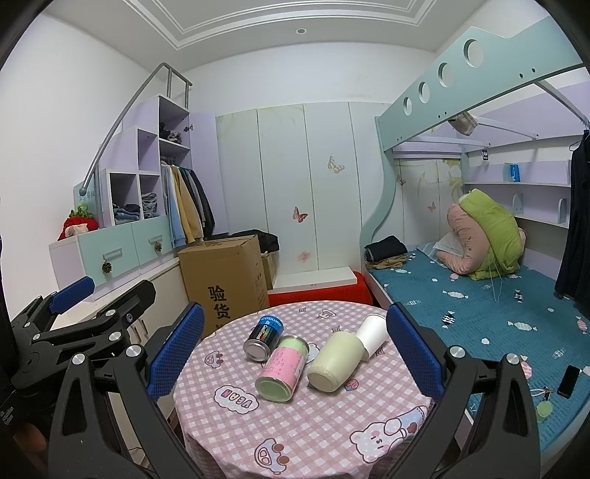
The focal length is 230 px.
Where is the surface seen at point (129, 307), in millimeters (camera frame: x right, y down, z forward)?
(-99, 41, 106)

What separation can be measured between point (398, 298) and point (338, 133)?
1381 mm

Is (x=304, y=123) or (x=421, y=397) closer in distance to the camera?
(x=421, y=397)

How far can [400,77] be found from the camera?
1.633 metres

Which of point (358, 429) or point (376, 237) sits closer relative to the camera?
point (358, 429)

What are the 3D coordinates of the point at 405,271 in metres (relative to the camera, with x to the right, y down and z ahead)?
(0.808, 0.227, 1.521)

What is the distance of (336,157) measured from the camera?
1.793m

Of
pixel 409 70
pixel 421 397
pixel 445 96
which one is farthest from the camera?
pixel 409 70

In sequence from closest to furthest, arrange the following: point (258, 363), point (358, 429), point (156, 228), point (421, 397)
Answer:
point (358, 429) → point (421, 397) → point (258, 363) → point (156, 228)

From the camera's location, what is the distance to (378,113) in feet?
5.589

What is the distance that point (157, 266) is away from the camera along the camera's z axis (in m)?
1.168

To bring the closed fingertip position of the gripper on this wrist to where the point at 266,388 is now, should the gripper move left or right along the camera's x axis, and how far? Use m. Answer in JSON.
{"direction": "left", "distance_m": 0.051}

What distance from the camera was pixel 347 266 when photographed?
195.8cm

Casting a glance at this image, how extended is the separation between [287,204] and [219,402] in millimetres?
1663

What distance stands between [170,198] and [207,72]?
141.3cm

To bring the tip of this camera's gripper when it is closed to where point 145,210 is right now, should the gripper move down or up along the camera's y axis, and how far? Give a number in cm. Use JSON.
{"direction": "up", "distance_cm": 21.5}

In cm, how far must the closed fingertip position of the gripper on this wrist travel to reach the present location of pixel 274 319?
43.5

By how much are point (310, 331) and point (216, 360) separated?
9.84 inches

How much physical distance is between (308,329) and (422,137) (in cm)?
150.8

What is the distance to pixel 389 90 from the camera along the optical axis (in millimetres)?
1669

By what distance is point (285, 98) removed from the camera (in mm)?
1721

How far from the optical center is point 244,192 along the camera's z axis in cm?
186.8

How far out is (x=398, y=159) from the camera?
69.09 inches

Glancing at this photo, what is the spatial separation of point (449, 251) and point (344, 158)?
44.24 inches

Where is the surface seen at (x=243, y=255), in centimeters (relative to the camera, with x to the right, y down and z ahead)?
(-27.9, 8.7, 121.8)

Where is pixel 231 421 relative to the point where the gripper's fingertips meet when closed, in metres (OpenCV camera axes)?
(-0.109, 0.272, 0.156)

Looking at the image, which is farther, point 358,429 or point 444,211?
point 444,211
